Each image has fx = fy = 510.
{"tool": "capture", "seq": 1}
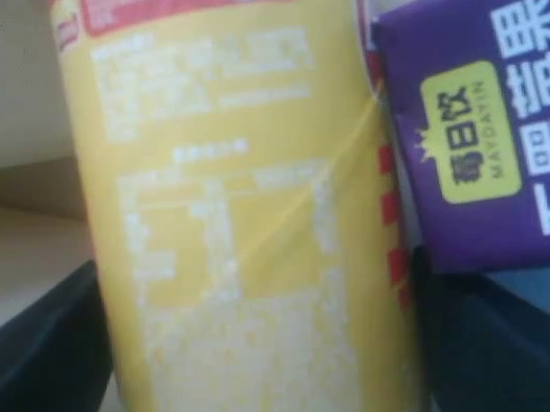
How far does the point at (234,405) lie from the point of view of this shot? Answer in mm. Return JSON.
{"estimate_mm": 88}
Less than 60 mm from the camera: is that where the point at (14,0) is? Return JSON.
{"estimate": false}
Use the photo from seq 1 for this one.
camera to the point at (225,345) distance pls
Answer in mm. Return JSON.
{"estimate_mm": 86}
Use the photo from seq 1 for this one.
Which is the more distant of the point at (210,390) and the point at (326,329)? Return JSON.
{"estimate": "point at (326,329)"}
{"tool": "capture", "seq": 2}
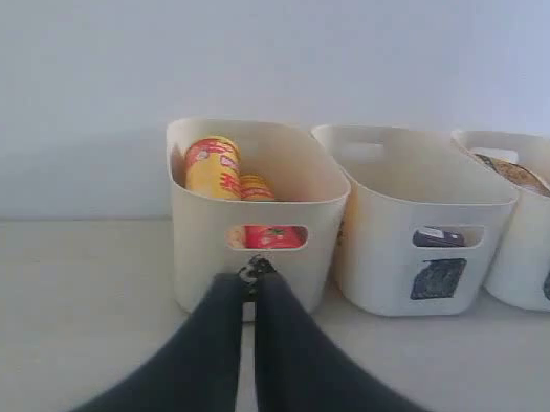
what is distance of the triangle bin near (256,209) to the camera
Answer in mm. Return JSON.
{"estimate_mm": 460}
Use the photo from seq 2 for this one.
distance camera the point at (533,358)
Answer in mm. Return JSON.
{"estimate_mm": 540}
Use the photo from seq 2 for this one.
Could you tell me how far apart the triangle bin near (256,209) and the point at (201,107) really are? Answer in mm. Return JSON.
{"estimate_mm": 253}
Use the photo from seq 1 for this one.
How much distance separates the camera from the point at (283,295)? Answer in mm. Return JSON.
{"estimate_mm": 86}
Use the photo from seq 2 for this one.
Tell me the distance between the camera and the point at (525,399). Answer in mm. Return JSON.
{"estimate_mm": 483}
